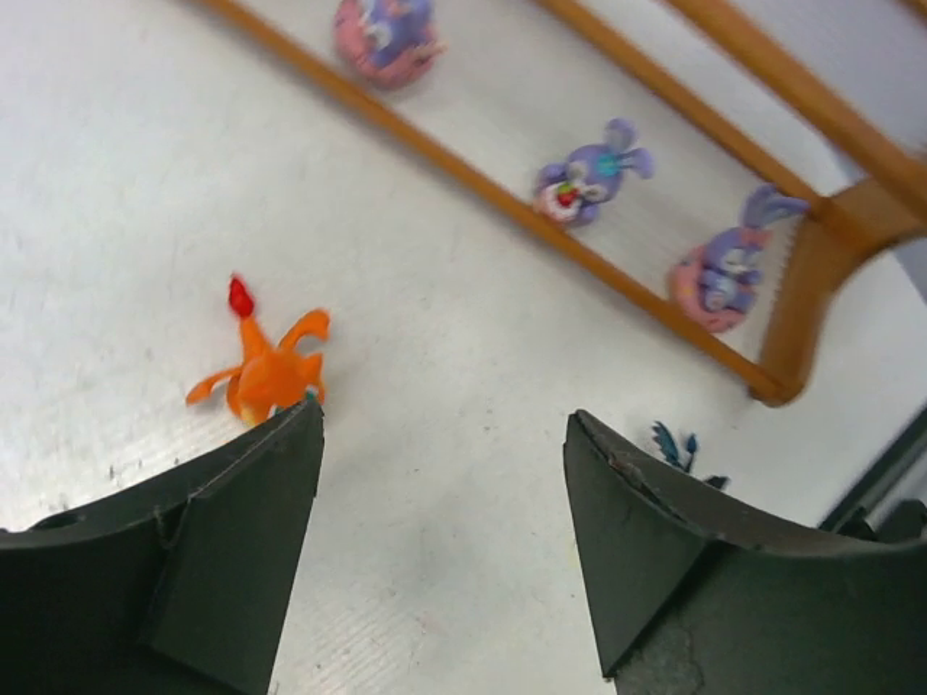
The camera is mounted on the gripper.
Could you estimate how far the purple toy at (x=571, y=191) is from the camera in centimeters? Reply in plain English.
Roughly 35.1 centimeters from the viewpoint.
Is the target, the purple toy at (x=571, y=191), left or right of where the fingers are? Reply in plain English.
Should be right.
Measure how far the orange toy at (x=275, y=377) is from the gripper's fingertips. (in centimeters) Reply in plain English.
Approximately 11.7 centimeters.
